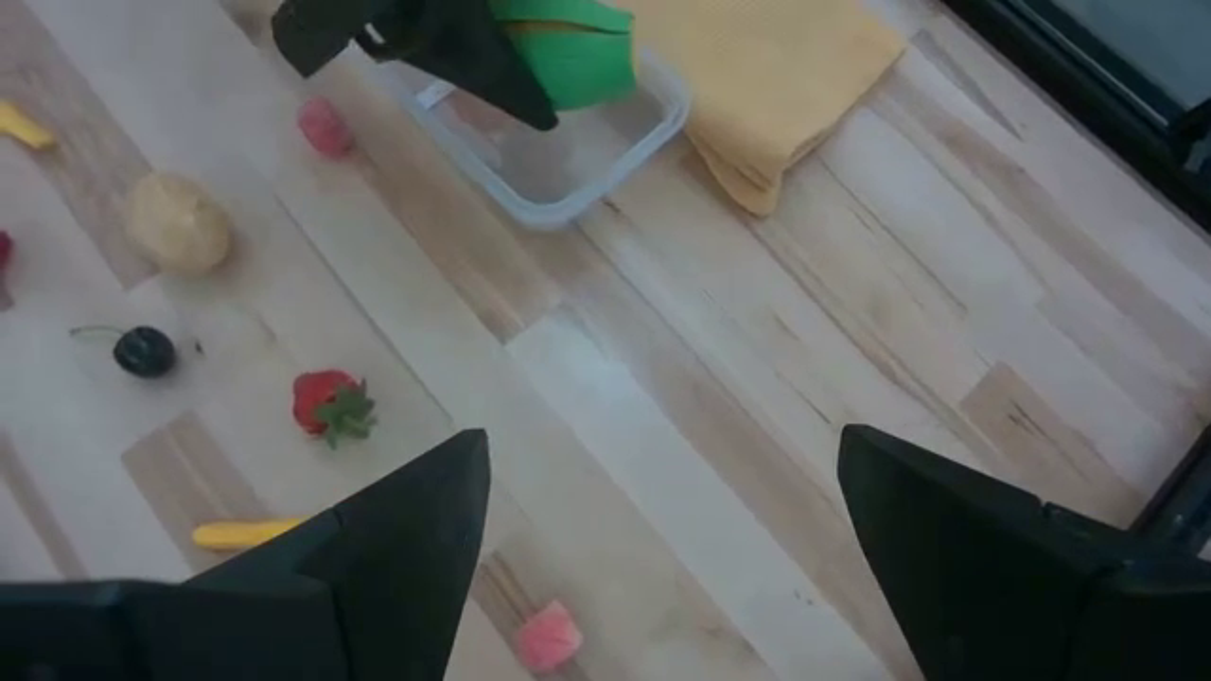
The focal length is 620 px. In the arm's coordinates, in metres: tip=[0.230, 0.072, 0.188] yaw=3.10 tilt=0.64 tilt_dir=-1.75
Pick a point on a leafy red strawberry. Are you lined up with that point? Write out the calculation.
Leafy red strawberry: at (333, 407)
Spot straight below the gripper: (587, 494)
Offset right in the image ~ -0.120 m
Offset up in the image ~ 0.037 m
Image right, in the arm's axes = (cos(yaw), sin(yaw)) = (cos(3.10), sin(3.10)) = (-0.999, 0.042)
Image up, in the arm's axes = (-sin(yaw), cos(yaw)) = (-0.042, -0.999)
Move = offset right * image right + offset up * image up = -0.120 * (-0.999, 0.042) + 0.037 * (-0.042, -0.999) = (0.118, -0.042) m
New position = tip + move = (0.230, 0.072) + (0.118, -0.042) = (0.348, 0.030) m
Distance to move = sqrt(0.118**2 + (-0.042)**2) = 0.125 m
Lined up (within 0.02 m)? 0.125 >= 0.02, so no
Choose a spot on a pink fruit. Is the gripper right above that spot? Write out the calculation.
Pink fruit: at (326, 131)
Spot straight below the gripper: (587, 494)
Offset right in the image ~ -0.148 m
Offset up in the image ~ 0.193 m
Image right, in the arm's axes = (cos(yaw), sin(yaw)) = (cos(3.10), sin(3.10)) = (-0.999, 0.042)
Image up, in the arm's axes = (-sin(yaw), cos(yaw)) = (-0.042, -0.999)
Move = offset right * image right + offset up * image up = -0.148 * (-0.999, 0.042) + 0.193 * (-0.042, -0.999) = (0.140, -0.199) m
New position = tip + move = (0.230, 0.072) + (0.140, -0.199) = (0.370, -0.127) m
Distance to move = sqrt(0.140**2 + (-0.199)**2) = 0.243 m
Lined up (within 0.02 m)? 0.243 >= 0.02, so no
